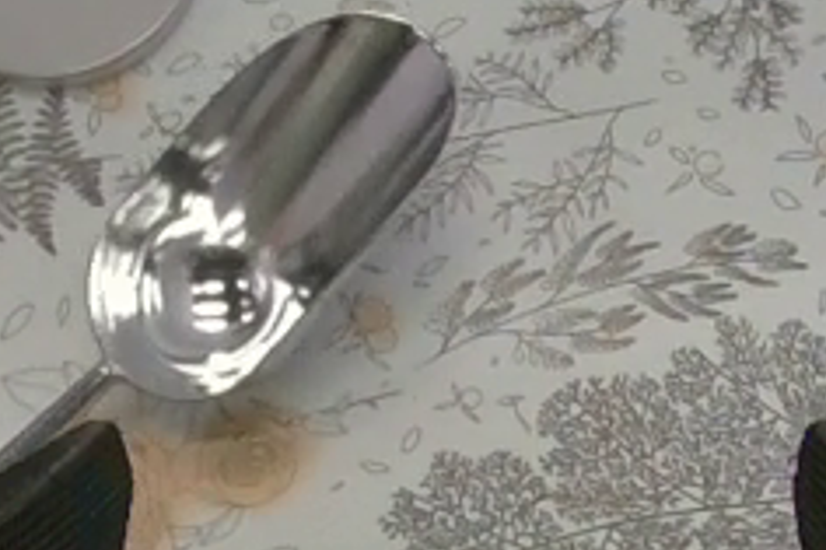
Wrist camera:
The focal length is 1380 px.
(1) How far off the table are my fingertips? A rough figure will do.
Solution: 0.22m
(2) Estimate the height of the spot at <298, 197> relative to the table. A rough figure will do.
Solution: 0.05m
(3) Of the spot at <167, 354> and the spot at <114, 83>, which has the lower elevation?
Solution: the spot at <114, 83>
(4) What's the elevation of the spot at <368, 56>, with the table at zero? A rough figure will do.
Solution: 0.06m
